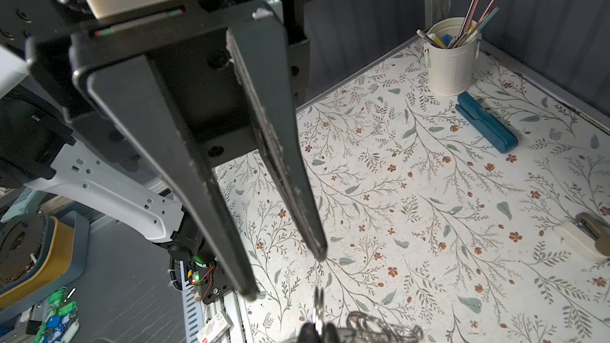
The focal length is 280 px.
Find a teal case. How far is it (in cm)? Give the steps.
Position in the image: (486, 129)
Opposite edges: (458, 96), (512, 148)
Apparent size = sqrt((512 - 458)^2 + (148 - 96)^2) = 75 px
Real size: about 14.2 cm
Depth = focal length * real size / apparent size = 280 * 14.2 / 75 = 53.0 cm
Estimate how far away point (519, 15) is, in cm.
59.1
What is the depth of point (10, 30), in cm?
16.7
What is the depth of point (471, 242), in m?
0.47
